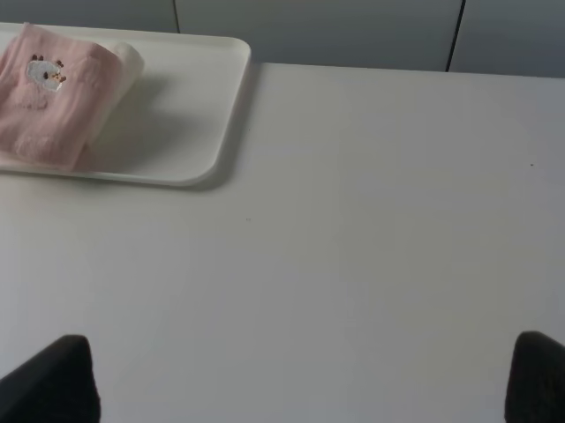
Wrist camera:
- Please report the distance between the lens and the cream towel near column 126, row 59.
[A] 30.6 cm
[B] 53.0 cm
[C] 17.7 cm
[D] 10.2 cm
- [B] 53.0 cm
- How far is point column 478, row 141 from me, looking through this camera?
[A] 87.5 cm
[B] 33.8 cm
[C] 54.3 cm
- [C] 54.3 cm
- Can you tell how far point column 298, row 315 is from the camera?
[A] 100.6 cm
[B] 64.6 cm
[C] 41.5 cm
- [C] 41.5 cm
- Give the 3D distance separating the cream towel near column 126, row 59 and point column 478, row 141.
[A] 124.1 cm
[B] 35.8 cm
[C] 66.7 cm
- [B] 35.8 cm
